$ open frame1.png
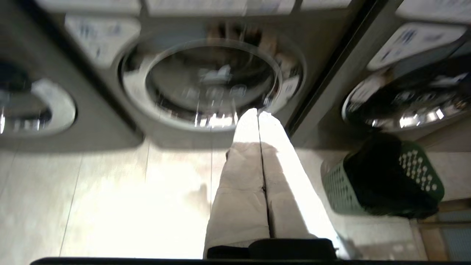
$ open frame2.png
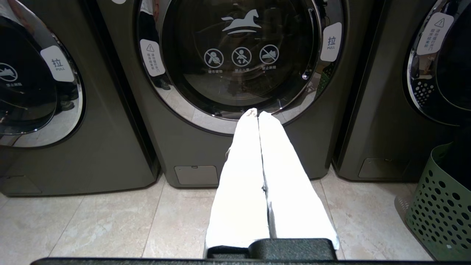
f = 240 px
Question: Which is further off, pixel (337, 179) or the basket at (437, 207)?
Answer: Pixel (337, 179)

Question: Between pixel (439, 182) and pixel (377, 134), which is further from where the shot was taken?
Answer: Pixel (377, 134)

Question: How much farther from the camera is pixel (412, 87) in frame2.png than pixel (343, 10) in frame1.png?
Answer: 17.5 centimeters

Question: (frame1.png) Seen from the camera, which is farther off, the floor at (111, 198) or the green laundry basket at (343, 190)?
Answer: The floor

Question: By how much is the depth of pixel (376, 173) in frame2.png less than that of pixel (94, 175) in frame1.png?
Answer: 27.4 centimeters

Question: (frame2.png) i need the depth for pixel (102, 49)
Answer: 66.7 centimeters

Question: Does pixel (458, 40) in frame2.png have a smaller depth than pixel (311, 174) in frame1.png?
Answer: Yes

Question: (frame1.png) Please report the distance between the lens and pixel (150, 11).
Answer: 46.6 centimeters

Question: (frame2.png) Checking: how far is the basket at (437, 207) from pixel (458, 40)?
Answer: 44.4 centimeters

